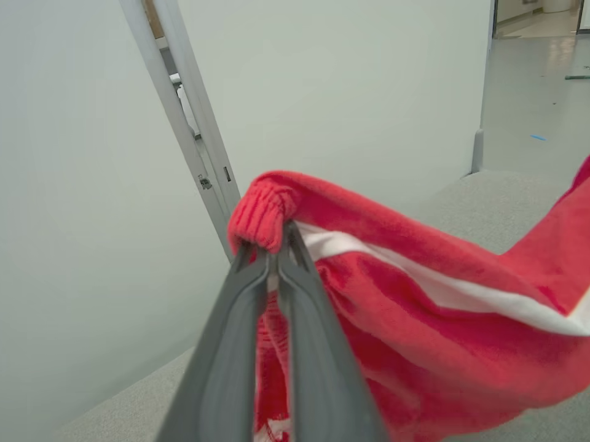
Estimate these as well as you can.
Input: Depth to point (206, 162), please. Reply in plain English.
Output: The distance from the camera to point (206, 162) comes out to 61.1 cm.
Input: I'd like to know the distance between point (93, 94) and point (355, 138). Reply in plain English.
Output: From point (93, 94) to point (355, 138) it is 59.5 cm.
Input: How distant is point (13, 335) from point (142, 37)? Reply in plain English.
Output: distance from point (142, 37) to point (13, 335) is roughly 60.8 cm
Input: Which object lies further away from the lens, point (142, 37) or point (61, 335)? Reply in plain English.
Output: When point (142, 37) and point (61, 335) are compared by camera distance, the farther is point (61, 335).
Input: Nearer to camera: point (13, 335), or point (399, 189)? Reply in plain English.
Output: In the comparison between point (13, 335) and point (399, 189), the closer to the camera is point (13, 335).
Input: In this image, is point (355, 138) over 36 cm away from the camera? True or false?
Output: True
Input: Estimate how far from the lens point (93, 94) is. Reply in plain English.
Output: Point (93, 94) has a depth from the camera of 45.8 cm.
